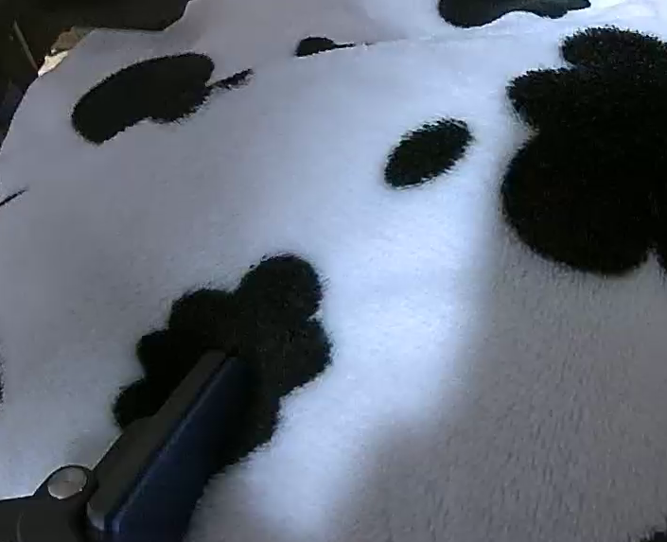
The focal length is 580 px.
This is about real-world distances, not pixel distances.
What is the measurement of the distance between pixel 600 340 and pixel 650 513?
3.0 centimetres

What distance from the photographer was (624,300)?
0.290 feet

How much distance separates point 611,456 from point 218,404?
6.3 centimetres

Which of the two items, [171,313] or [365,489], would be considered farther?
[171,313]

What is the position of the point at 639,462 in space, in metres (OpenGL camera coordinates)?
(0.045, -0.032, -0.079)

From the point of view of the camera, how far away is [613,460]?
0.260 feet

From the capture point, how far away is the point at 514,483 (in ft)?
0.258

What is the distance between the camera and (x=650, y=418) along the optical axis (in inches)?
3.21

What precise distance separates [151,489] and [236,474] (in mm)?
19

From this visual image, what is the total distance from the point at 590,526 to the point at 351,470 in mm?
37

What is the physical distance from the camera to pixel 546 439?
81 millimetres

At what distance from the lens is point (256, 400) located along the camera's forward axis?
101mm

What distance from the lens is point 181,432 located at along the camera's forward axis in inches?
3.44

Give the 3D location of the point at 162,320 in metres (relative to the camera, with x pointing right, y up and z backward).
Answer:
(-0.033, -0.010, -0.110)

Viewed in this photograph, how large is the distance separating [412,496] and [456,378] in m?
0.019

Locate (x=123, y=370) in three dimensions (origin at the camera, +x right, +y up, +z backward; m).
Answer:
(-0.041, -0.019, -0.105)

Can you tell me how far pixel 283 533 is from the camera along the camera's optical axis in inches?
3.34

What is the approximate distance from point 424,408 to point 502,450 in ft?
0.044

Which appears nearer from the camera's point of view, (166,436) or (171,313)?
(166,436)

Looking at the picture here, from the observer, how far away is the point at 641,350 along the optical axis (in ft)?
0.281
